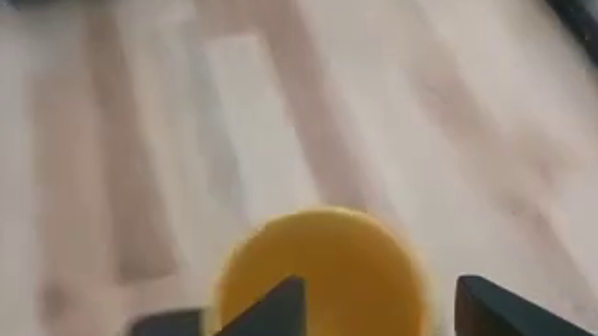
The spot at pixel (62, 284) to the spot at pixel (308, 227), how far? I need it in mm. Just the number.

182

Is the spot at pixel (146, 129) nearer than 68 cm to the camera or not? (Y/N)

Y

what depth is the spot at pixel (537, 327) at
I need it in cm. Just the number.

7.9

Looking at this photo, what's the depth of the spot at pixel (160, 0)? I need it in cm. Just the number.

49.3

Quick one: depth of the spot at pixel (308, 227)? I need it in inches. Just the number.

9.9

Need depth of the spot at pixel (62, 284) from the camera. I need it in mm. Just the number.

353

